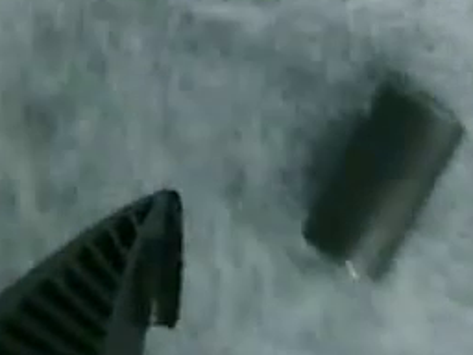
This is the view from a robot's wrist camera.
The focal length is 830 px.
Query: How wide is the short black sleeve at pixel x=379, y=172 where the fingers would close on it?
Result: 1.7 centimeters.
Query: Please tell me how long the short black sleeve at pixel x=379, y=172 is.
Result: 3.4 centimeters.
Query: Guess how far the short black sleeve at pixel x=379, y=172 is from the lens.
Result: 15.3 centimeters.
